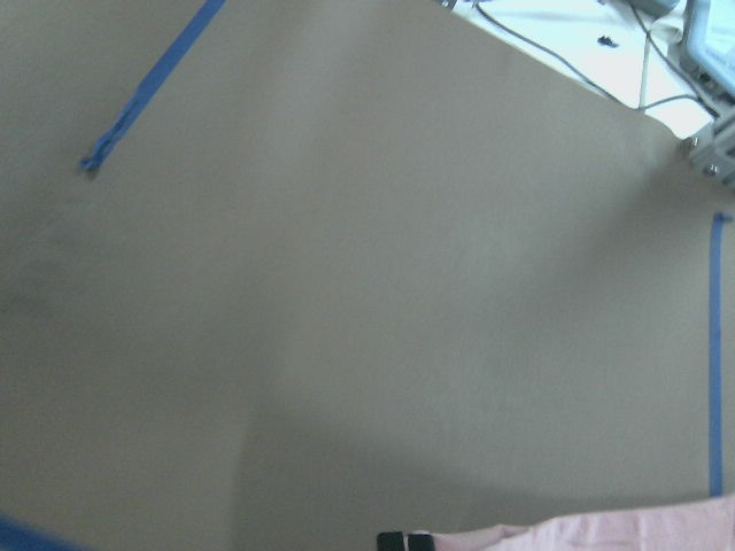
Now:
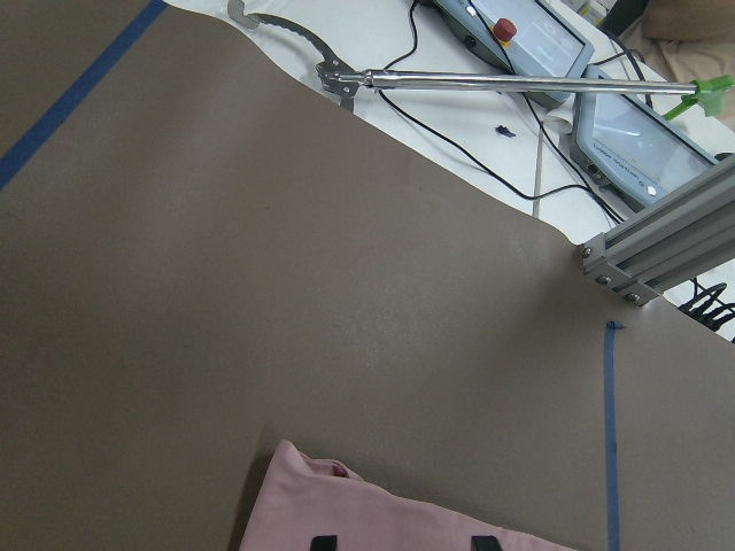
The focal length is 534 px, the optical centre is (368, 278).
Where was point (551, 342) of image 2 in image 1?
[653, 228]
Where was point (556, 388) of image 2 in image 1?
[657, 270]
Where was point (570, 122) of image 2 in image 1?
[680, 29]
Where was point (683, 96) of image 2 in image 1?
out of view
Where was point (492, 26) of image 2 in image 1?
out of view
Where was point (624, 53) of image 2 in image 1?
out of view
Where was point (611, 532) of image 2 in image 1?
[711, 402]
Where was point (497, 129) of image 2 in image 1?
[600, 39]
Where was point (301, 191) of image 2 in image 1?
[406, 82]
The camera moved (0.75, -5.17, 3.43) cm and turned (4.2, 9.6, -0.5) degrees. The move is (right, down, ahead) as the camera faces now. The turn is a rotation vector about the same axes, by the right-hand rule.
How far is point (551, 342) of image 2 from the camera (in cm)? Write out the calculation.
In image 1: (653, 228)
Lens distortion: small
Without the rotation = (653, 228) rotated by (-4.2, -9.6, 0.5) degrees = (546, 271)
Shift in y = 271 - 342 = -71 px
Pixels from centre = 271 - 278 = -7 px
Depth = (focal length · move down - pixels from centre · move ahead) / shift = (534 · (-5.17) - (-7) · 3.43) / (-71) = (-2760.78 - (-24.01)) / (-71) = -2736.77 / (-71) = 38.5 cm
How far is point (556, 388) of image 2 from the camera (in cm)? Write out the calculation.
In image 1: (657, 270)
Lens distortion: small
Without the rotation = (657, 270) rotated by (-4.2, -9.6, 0.5) degrees = (550, 310)
Shift in y = 310 - 388 = -78 px
Pixels from centre = 310 - 278 = 32 px
Depth = (focal length · move down - pixels from centre · move ahead) / shift = (534 · (-5.17) - 32 · 3.43) / (-78) = (-2760.78 - 109.76) / (-78) = -2870.54 / (-78) = 36.8 cm
